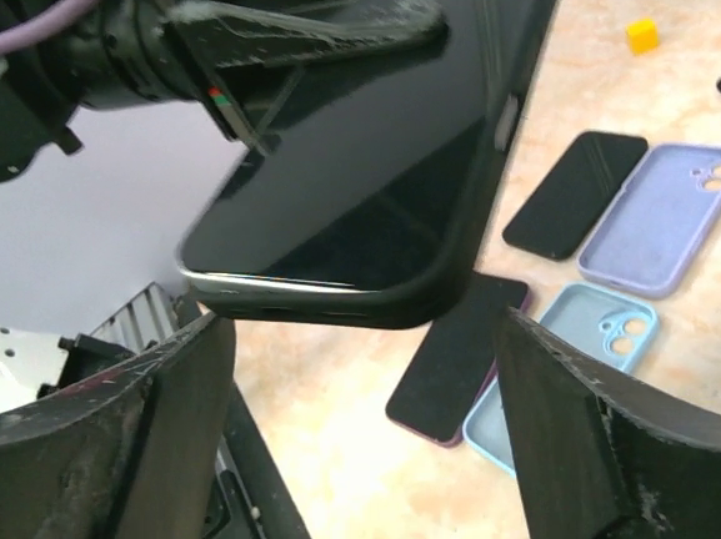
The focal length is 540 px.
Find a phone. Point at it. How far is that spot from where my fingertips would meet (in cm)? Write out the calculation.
Where the fingertips would meet: pixel (365, 319), depth ≈ 14.9 cm
Phone: pixel (447, 374), depth ≈ 42.1 cm
Ahead = object depth - fingertip depth = 42.1 - 14.9 = 27.2 cm
Right of the fingertips ≈ 5.7 cm
Down from the fingertips ≈ 8.1 cm
Straight-line distance = √(ahead² + right² + down²) = √(27.2² + 5.7² + 8.1²) = 28.9 cm
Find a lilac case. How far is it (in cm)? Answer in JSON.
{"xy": [657, 221], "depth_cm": 42.8}
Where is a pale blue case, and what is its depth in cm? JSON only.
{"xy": [587, 316], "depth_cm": 40.3}
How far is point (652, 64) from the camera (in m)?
0.562
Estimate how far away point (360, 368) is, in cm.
47.9
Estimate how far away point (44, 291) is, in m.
0.682
